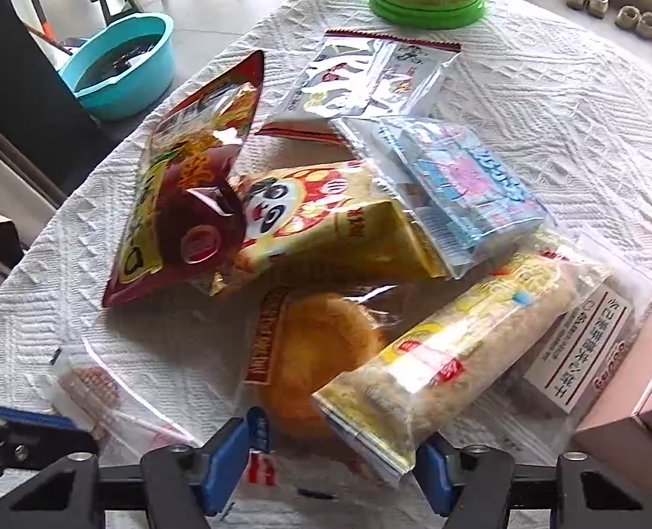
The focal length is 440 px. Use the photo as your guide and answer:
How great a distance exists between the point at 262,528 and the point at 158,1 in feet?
6.268

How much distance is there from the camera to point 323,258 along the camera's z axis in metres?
0.159

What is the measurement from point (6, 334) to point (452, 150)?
0.248m

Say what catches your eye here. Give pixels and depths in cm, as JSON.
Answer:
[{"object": "long rice bar", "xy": [463, 349], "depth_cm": 12.2}, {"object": "blue packet", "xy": [457, 183], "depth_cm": 15.6}, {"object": "panda bag", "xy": [320, 219], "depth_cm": 15.6}, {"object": "round cake", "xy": [314, 356], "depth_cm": 13.9}]

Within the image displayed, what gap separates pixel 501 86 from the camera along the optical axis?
0.232 metres

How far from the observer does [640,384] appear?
0.378ft

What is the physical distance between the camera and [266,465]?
15.4cm

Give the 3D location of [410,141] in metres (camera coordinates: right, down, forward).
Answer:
(0.032, -0.048, 0.167)

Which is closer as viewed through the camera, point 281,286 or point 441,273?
point 441,273

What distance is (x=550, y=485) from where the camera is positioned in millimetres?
75

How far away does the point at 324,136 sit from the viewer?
0.209 meters

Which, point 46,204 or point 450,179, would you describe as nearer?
point 450,179

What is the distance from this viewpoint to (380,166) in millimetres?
160

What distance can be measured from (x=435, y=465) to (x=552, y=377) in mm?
89

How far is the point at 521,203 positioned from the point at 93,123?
114.3 centimetres

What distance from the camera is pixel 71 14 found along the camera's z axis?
1720 mm

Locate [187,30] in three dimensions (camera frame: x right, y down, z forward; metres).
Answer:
(-0.461, -0.812, 1.311)

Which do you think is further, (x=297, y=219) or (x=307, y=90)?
(x=307, y=90)
